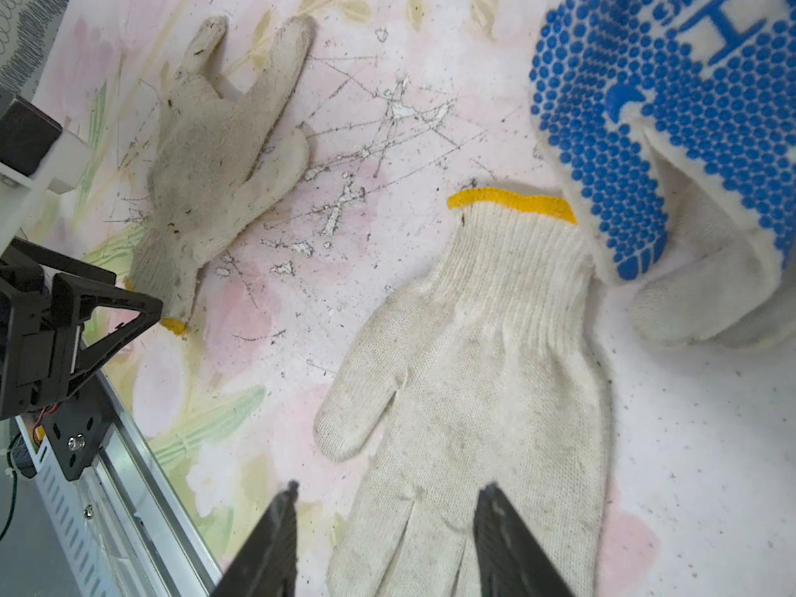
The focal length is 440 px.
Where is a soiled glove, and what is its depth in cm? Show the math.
Position in the image: (476, 359)
Edge pixels: (316, 440), (609, 414)
Apparent size = √((609 − 316)² + (440 − 414)²) = 294 px
Actual size ≈ 14.9 cm
Distance from the camera = focal length × actual size ÷ apparent size = 440 × 14.9 ÷ 294 = 22.3 cm
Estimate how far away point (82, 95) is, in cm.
44.7
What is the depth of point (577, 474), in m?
0.179
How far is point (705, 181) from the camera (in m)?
0.143
